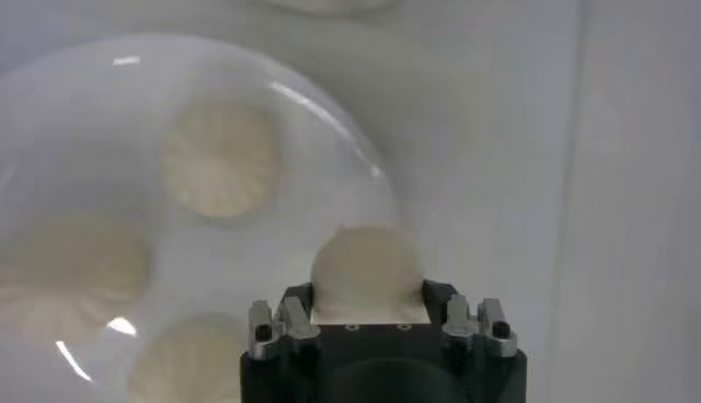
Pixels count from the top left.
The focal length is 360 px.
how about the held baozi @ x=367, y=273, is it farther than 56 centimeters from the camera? No
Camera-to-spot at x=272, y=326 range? About 15.9 centimeters
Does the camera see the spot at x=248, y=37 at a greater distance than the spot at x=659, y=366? No
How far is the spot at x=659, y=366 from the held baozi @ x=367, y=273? About 46.1 centimeters
